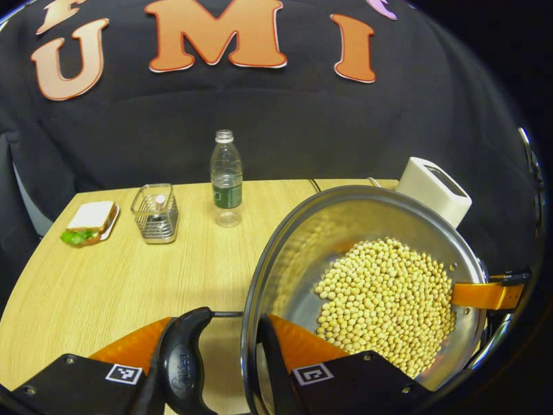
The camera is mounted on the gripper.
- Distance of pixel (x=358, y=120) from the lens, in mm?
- roughly 566 mm
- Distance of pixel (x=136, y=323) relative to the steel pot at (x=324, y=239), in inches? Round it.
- roughly 12 in
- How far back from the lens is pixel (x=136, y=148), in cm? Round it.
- roughly 50 cm
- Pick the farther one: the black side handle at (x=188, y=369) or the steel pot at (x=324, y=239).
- the steel pot
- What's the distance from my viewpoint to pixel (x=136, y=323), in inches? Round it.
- roughly 9 in
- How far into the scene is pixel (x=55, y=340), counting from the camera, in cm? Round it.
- roughly 15 cm
